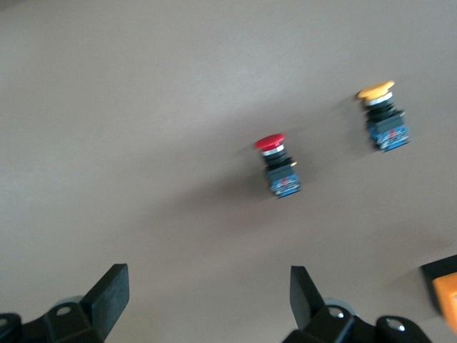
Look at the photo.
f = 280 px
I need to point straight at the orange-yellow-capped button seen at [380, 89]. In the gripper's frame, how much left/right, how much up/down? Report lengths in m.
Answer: 0.191 m right, 0.139 m up.
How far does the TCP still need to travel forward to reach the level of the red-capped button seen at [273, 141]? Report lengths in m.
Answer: Approximately 0.189 m.
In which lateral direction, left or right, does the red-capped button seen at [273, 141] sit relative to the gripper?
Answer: Right.
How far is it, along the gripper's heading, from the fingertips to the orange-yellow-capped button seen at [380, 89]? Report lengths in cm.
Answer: Approximately 17.8 cm.
